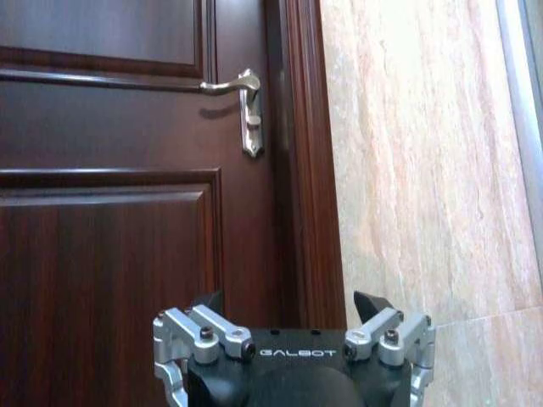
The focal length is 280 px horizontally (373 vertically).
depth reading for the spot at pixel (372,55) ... 588 millimetres.
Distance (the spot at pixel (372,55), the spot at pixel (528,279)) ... 504 millimetres.
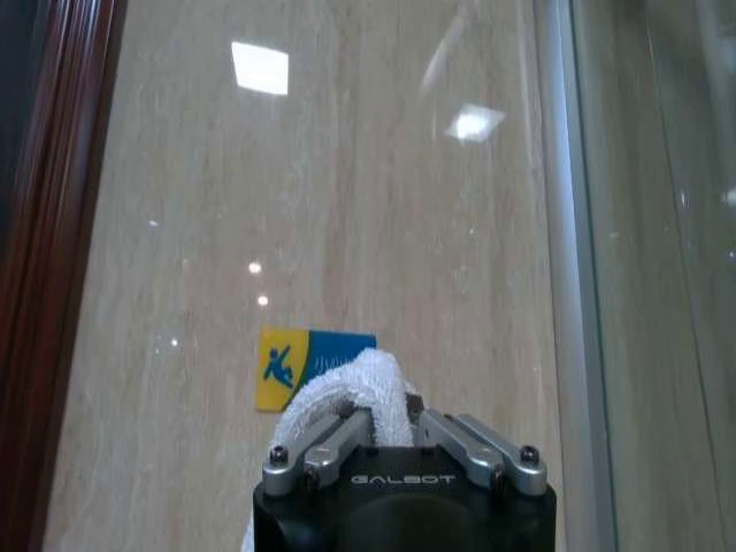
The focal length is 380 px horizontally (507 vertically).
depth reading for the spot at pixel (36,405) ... 311 millimetres.
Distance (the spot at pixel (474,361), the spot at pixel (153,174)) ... 384 millimetres.
